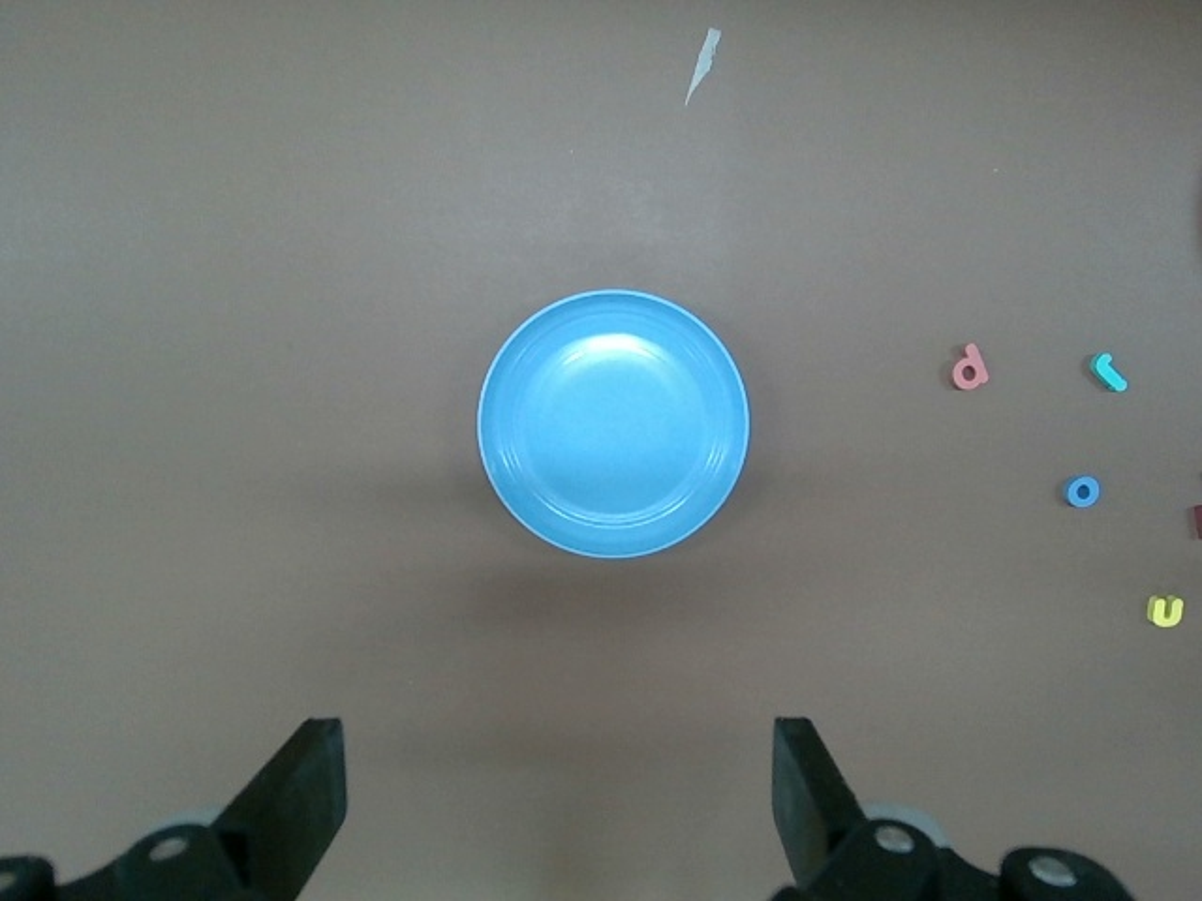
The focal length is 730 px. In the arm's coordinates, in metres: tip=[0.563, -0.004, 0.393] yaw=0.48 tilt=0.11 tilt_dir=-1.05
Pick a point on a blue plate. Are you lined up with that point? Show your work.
Blue plate: pixel (615, 423)
Spot straight below the gripper: (590, 435)
Error right in the image: about 0.018 m
Error up in the image: about 0.009 m
Image right, in the arm's axes = (cos(yaw), sin(yaw)) = (cos(0.48), sin(0.48)) = (0.887, 0.462)
Image up, in the arm's axes = (-sin(yaw), cos(yaw)) = (-0.462, 0.887)
Move = error right * image right + error up * image up = 0.018 * (0.887, 0.462) + 0.009 * (-0.462, 0.887) = (0.012, 0.016) m
Target = tip + move = (0.563, -0.004) + (0.012, 0.016) = (0.575, 0.012) m
Distance to move = sqrt(0.012^2 + 0.016^2) = 0.02000 m
Lined up (within 0.02 m)? 0.02000 >= 0.02, so no
